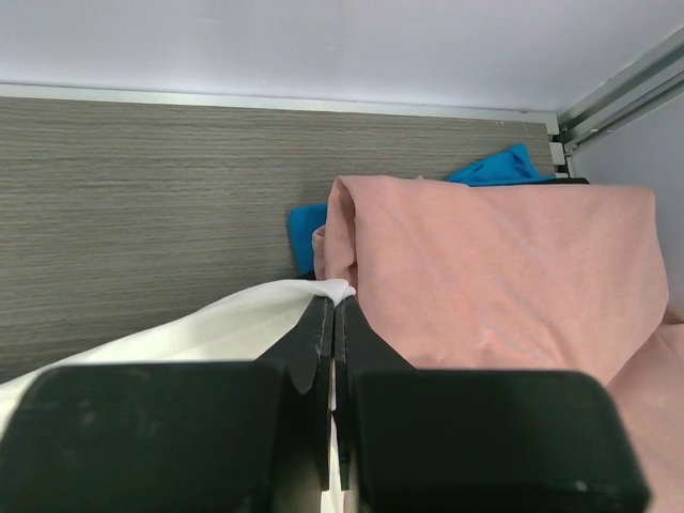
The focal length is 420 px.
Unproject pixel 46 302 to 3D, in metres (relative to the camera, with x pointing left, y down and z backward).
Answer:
(0.174, 0.028, -0.243)

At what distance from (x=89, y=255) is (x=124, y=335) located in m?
0.053

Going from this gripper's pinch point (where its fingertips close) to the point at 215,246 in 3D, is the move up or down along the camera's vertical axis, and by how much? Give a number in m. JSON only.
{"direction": "up", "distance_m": 0.024}

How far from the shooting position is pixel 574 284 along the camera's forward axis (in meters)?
0.260

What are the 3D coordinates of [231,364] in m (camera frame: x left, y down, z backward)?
(0.010, 0.009, -0.036)

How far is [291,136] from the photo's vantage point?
0.301 meters

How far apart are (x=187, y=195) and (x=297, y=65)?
11.5 cm

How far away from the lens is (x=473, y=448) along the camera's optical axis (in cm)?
3.1

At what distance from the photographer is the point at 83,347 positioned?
0.243m

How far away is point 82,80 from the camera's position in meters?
0.273

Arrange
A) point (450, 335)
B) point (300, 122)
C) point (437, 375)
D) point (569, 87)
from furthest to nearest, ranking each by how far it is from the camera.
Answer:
point (569, 87), point (300, 122), point (450, 335), point (437, 375)

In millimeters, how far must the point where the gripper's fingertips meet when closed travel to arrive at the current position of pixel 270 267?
137

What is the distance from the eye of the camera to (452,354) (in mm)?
232

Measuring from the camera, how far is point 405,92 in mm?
330

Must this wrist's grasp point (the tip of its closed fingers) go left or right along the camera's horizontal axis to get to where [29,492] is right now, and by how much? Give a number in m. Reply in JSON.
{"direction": "left", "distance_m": 0.019}

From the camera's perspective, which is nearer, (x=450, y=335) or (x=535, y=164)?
(x=450, y=335)

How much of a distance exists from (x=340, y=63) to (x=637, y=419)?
301 millimetres

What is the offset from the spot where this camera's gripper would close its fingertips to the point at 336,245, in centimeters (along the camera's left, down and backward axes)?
(0.1, -2.4, -8.7)

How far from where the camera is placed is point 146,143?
276 mm

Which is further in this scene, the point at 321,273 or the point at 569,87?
the point at 569,87

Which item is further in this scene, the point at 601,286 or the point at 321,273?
the point at 601,286

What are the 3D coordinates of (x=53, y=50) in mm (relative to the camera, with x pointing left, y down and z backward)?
(174, -123, -248)

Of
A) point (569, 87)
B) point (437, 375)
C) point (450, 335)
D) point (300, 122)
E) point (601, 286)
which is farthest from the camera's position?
point (569, 87)

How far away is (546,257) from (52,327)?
300 mm

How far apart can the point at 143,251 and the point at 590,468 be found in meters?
0.273

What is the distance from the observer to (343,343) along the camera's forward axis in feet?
0.323
